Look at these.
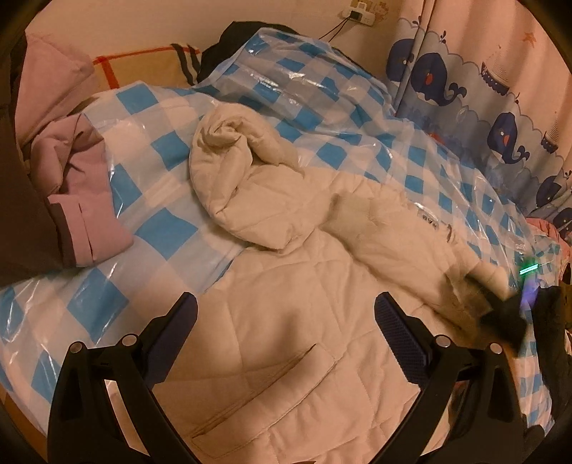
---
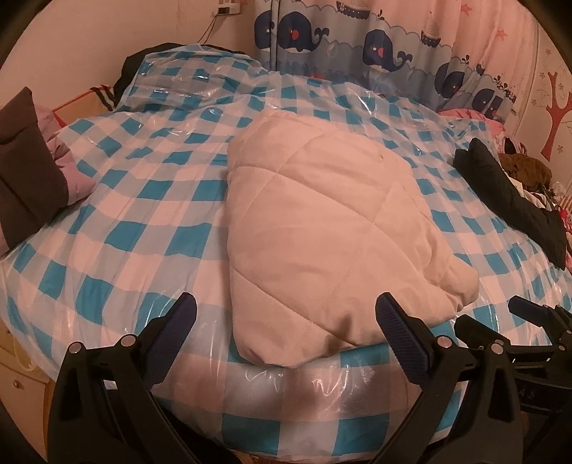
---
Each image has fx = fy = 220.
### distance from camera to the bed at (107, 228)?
I'd say 26.5 cm.

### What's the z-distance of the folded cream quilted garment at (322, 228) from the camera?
It's about 16.6 cm away.

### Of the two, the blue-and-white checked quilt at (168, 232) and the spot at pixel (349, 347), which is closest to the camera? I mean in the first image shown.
The spot at pixel (349, 347), I think.

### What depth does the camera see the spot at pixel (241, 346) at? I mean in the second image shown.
The camera is 15.0 cm from the spot at pixel (241, 346).

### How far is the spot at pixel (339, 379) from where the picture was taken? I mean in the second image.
It's about 18.0 cm away.

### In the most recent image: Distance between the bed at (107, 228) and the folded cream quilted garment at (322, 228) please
Just about 32.3 cm.

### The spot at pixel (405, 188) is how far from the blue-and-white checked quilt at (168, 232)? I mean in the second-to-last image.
Around 51.4 cm, point to point.

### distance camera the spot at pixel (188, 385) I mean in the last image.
Estimated at 16.1 cm.

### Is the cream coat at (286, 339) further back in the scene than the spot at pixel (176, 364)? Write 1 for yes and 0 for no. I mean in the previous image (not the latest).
1

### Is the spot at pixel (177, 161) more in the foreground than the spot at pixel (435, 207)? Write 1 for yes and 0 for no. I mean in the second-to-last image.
1

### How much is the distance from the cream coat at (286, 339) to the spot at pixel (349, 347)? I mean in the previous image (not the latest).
Roughly 6.4 cm.

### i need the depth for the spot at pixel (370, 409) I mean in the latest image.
It's about 15.6 cm away.

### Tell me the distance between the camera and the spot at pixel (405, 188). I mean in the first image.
Depth: 48.1 cm.

